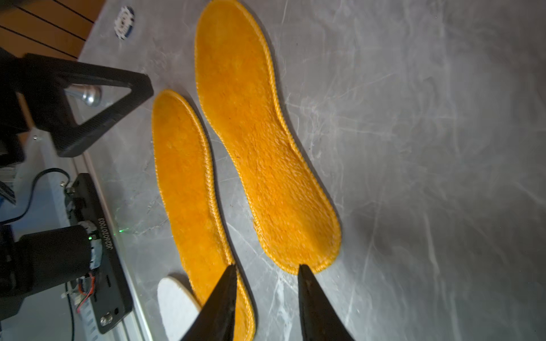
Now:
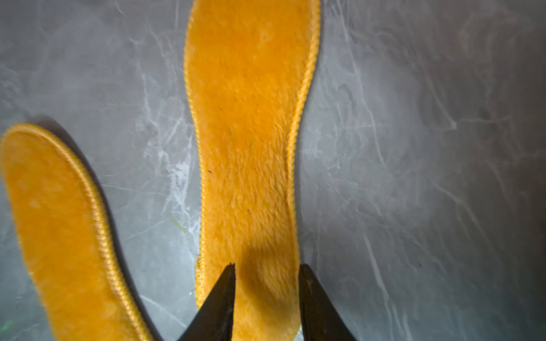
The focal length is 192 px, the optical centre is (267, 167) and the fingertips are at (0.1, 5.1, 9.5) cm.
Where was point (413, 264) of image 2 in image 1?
[472, 250]
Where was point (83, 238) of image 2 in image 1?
[196, 173]
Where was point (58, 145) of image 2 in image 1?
[187, 107]
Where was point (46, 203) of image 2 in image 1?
[175, 146]
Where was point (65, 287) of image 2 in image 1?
[181, 204]
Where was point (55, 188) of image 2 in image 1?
[182, 136]
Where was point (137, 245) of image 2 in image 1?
[229, 187]
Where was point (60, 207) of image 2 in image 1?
[184, 150]
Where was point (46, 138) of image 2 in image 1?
[181, 101]
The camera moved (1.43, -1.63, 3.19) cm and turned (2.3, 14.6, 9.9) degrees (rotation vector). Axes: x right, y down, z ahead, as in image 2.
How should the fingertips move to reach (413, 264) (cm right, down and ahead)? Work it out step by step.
Same point in image 1: (472, 250)
Lens distortion: small
Without the rotation = (472, 250) rotated by (-2.3, -14.6, -9.9) degrees = (399, 215)
Parallax in y = 215 - 264 = -49 px
Pixels from centre = 215 - 167 = 48 px
Depth = (focal length × move down - pixels from centre × move ahead) / parallax = (192 × (-1.63) - 48 × 3.19) / (-49) = (-312.96 - 153.12) / (-49) = -466.08 / (-49) = 9.5 cm
Right of the camera ≈ 7.3 cm
Down from the camera ≈ 4.5 cm
Offset = (right, down, depth) - fingertips = (7.3, 4.5, 9.5) - (0.1, 5.1, 9.5) = (7.2, -0.6, 0.0) cm
Between the fingers? no
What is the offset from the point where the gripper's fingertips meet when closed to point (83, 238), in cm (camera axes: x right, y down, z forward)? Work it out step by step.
Same point in image 1: (196, 173)
Lens distortion: small
Without the rotation = (196, 173) rotated by (-2.3, -14.6, -9.9) degrees = (136, 201)
Parallax in x = 136 - 83 = 53 px
Pixels from centre = 136 - 267 = -131 px
Depth = (focal length × move right - pixels from centre × move ahead) / parallax = (192 × 1.43 - (-131) × 3.19) / 53 = (274.56 - (-417.89)) / 53 = 692.45 / 53 = 13.1 cm
Right of the camera ≈ -12.6 cm
Down from the camera ≈ 4.6 cm
Offset = (right, down, depth) - fingertips = (-12.6, 4.6, 13.1) - (0.1, 5.1, 9.5) = (-12.7, -0.5, 3.6) cm
Between the fingers? no
